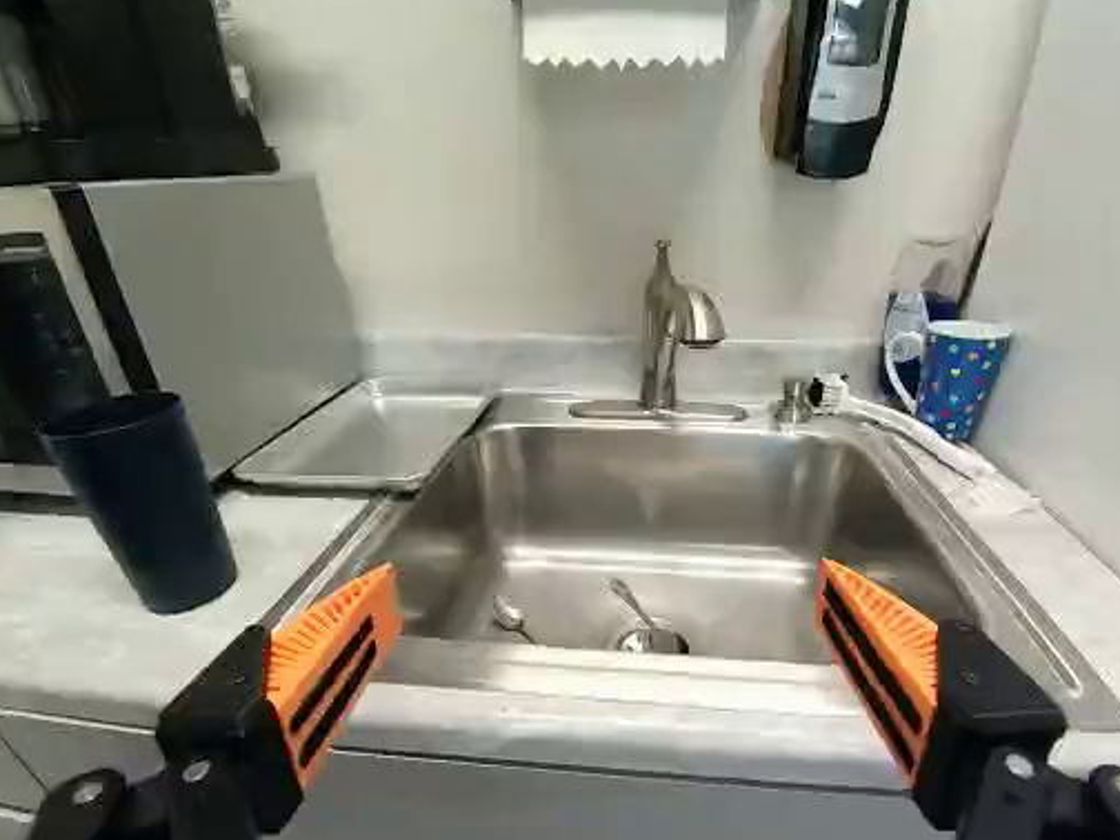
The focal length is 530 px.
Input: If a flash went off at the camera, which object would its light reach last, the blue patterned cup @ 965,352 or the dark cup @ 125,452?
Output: the blue patterned cup
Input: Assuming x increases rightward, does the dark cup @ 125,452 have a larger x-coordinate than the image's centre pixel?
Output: no
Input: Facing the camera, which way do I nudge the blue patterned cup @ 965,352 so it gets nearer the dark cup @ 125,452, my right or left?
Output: right
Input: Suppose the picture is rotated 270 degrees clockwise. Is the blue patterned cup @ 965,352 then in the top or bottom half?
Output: top
